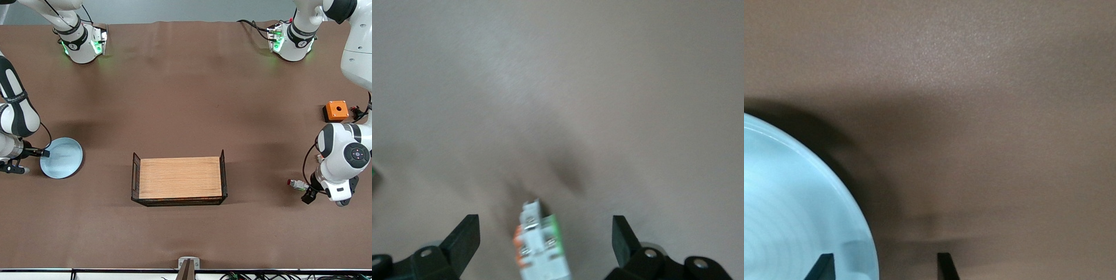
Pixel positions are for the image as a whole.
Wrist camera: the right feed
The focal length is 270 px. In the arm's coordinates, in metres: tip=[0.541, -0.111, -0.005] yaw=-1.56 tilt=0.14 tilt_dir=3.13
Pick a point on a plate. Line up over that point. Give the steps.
Plate: at (749, 221)
Where the gripper would land: (885, 262)
Offset right in the image ≈ -0.080 m
Offset up in the image ≈ 0.030 m
Image right, in the arm's axes = (cos(yaw), sin(yaw)) = (cos(-1.56), sin(-1.56)) = (0.011, -1.000)
Image up, in the arm's axes = (-sin(yaw), cos(yaw)) = (1.000, 0.011)
Move = offset right * image right + offset up * image up = -0.080 * (0.011, -1.000) + 0.030 * (1.000, 0.011) = (0.029, 0.080) m
Goal = tip + move = (0.541, -0.111) + (0.029, 0.080) = (0.570, -0.031) m
Length of the move = sqrt(0.029^2 + 0.080^2) = 0.085 m
Lined up before the move (within 0.02 m)? 0.085 >= 0.02, so no
